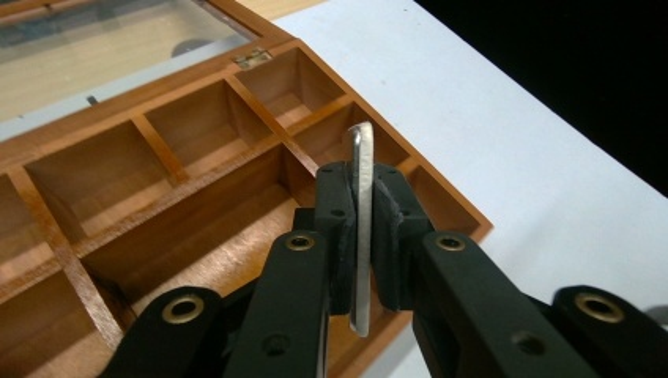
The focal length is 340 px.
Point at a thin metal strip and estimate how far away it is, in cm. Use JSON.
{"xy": [361, 229], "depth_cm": 9.8}
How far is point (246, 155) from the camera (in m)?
0.20
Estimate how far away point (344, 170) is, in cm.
11.9
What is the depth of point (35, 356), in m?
0.17
